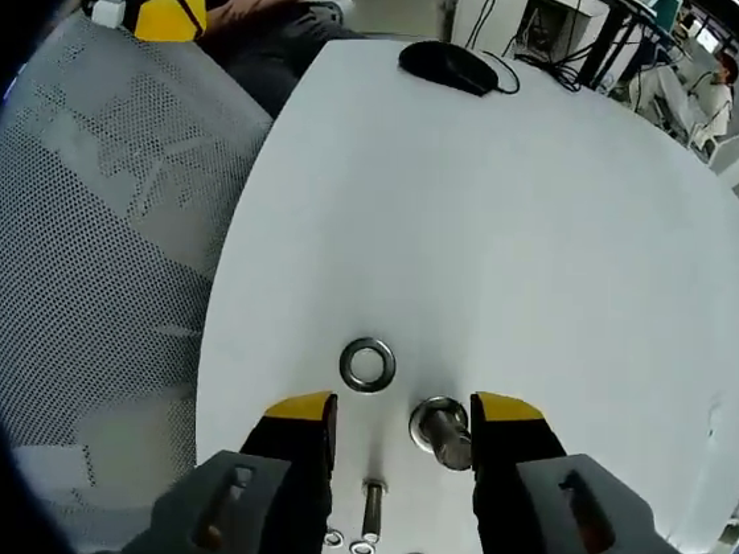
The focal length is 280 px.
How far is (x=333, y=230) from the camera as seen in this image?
0.675ft

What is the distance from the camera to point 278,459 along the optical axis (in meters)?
0.067

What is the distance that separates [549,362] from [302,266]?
0.196 meters

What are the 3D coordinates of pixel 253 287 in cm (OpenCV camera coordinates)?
(-8.8, 0.8, 19.9)

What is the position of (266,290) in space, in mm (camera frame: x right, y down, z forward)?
(-76, 10, 197)

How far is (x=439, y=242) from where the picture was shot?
197 millimetres

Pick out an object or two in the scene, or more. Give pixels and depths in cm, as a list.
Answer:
- upright stud [442,430]: 12.2 cm
- white table [547,222]: 19.5 cm
- dark metal washer [368,364]: 17.8 cm

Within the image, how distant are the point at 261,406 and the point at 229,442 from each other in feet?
0.152

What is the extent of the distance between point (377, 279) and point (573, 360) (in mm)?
163

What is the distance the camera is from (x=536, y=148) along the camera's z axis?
0.712 feet

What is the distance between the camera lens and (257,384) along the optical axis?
0.179 m

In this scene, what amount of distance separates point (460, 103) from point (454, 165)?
9.0 centimetres

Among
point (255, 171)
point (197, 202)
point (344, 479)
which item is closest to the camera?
point (344, 479)

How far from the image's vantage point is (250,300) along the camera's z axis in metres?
0.196

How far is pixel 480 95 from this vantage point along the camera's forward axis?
9.34 inches

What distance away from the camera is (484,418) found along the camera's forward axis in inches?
3.22

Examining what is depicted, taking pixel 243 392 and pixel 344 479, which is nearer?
pixel 344 479

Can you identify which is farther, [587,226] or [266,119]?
[266,119]
